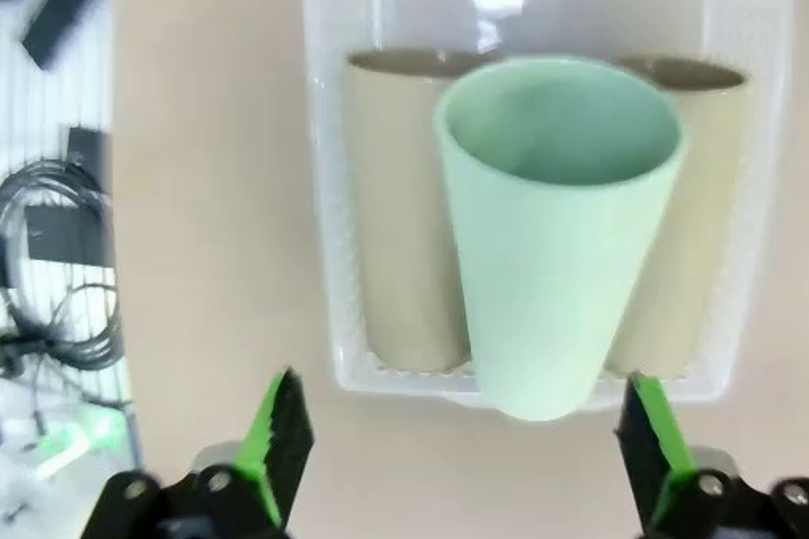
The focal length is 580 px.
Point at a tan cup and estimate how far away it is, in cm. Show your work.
Pixel: (414, 306)
Edge pixels: (395, 368), (419, 50)
Apparent size = √((419 - 395)² + (368 - 50)²) = 319 px
Actual size ≈ 16.8 cm
Distance = focal length · actual size / apparent size = 580 · 16.8 / 319 = 30.5 cm
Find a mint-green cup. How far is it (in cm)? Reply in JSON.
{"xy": [562, 150], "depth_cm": 24.2}
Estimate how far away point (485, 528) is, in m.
0.39
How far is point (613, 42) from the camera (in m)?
0.33
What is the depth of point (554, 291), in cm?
20.4
